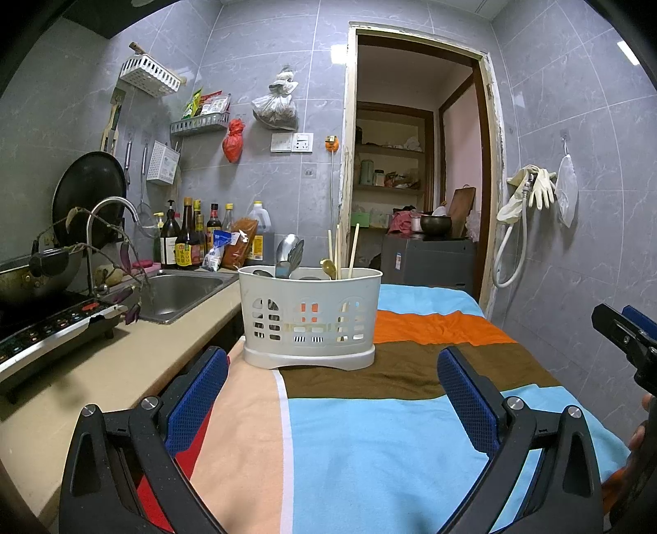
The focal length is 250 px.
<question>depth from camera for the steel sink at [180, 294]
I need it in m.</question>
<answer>0.77m</answer>
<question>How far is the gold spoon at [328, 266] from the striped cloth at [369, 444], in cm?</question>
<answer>23cm</answer>
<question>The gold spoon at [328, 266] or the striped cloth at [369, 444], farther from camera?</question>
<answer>the gold spoon</answer>
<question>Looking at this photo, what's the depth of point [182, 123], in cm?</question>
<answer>80cm</answer>
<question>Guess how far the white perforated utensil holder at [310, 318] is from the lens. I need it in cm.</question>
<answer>31cm</answer>
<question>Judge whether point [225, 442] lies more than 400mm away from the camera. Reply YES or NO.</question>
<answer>NO</answer>
